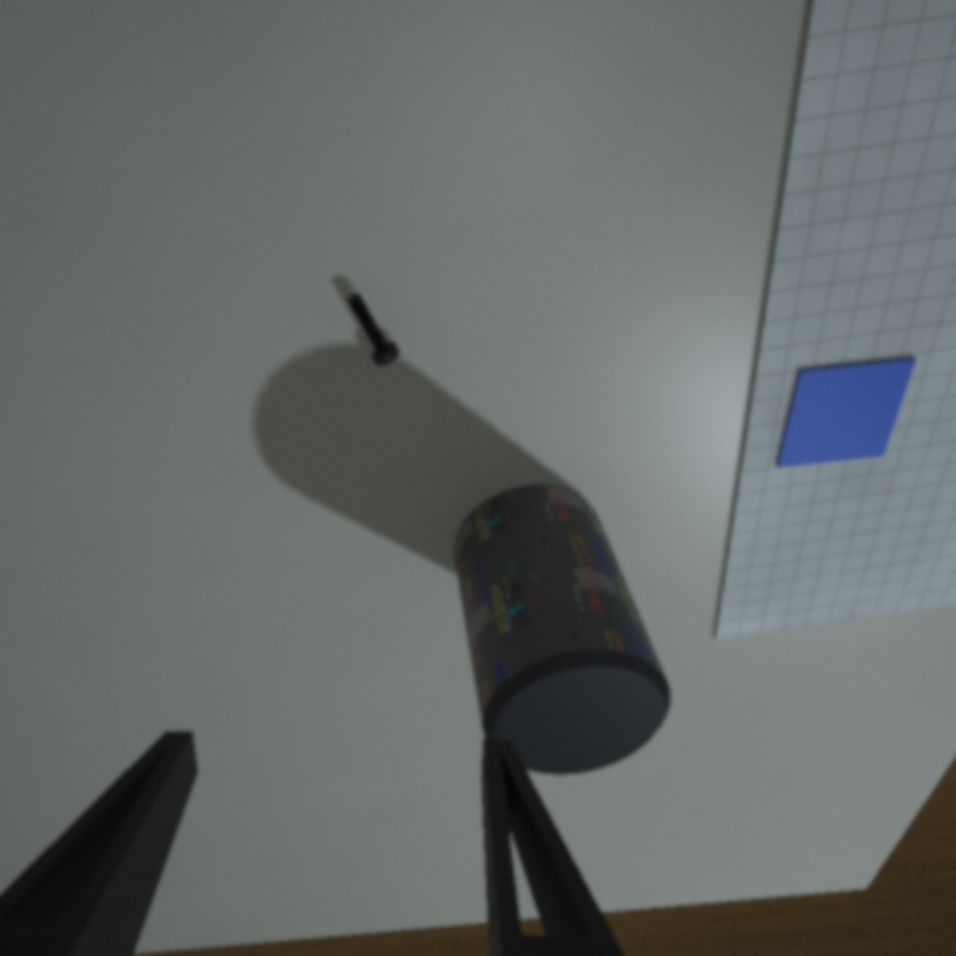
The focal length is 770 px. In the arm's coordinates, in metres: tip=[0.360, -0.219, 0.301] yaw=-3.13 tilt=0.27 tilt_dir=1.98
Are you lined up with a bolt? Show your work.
Bolt: at (373, 333)
Spot straight below the gripper: (345, 170)
Gap right in the image ≈ 0.008 m
Gap up in the image ≈ -0.058 m
Image right, in the arm's axes = (cos(yaw), sin(yaw)) = (cos(-3.13), sin(-3.13)) = (-1.000, -0.012)
Image up, in the arm's axes = (-sin(yaw), cos(yaw)) = (0.012, -1.000)
Move = gap right × image right + gap up × image up = 0.008 × (-1.000, -0.012) + (-0.058) × (0.012, -1.000) = (-0.009, 0.058) m
Target = tip + move = (0.360, -0.219) + (-0.009, 0.058) = (0.351, -0.161) m
Length of the move = √((-0.009)² + 0.058²) = 0.059 m
Lined up (within 0.02 m)? 0.059 ≥ 0.02, so no
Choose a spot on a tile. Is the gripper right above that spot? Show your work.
Tile: at (843, 411)
Spot straight below the gripper: (345, 170)
Gap right in the image ≈ 0.218 m
Gap up in the image ≈ -0.104 m
Image right, in the arm's axes = (cos(yaw), sin(yaw)) = (cos(-3.13), sin(-3.13)) = (-1.000, -0.012)
Image up, in the arm's axes = (-sin(yaw), cos(yaw)) = (0.012, -1.000)
Move = gap right × image right + gap up × image up = 0.218 × (-1.000, -0.012) + (-0.104) × (0.012, -1.000) = (-0.219, 0.101) m
Target = tip + move = (0.360, -0.219) + (-0.219, 0.101) = (0.141, -0.118) m
Length of the move = √((-0.219)² + 0.101²) = 0.241 m
Lined up (within 0.02 m)? 0.241 ≥ 0.02, so no
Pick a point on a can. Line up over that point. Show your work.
Can: at (555, 633)
Spot straight below the gripper: (345, 170)
Gap right in the image ≈ 0.070 m
Gap up in the image ≈ -0.139 m
Image right, in the arm's axes = (cos(yaw), sin(yaw)) = (cos(-3.13), sin(-3.13)) = (-1.000, -0.012)
Image up, in the arm's axes = (-sin(yaw), cos(yaw)) = (0.012, -1.000)
Move = gap right × image right + gap up × image up = 0.070 × (-1.000, -0.012) + (-0.139) × (0.012, -1.000) = (-0.072, 0.138) m
Target = tip + move = (0.360, -0.219) + (-0.072, 0.138) = (0.288, -0.081) m
Length of the move = √((-0.072)² + 0.138²) = 0.156 m
Lined up before the move (within 0.02 m)? 0.156 ≥ 0.02, so no
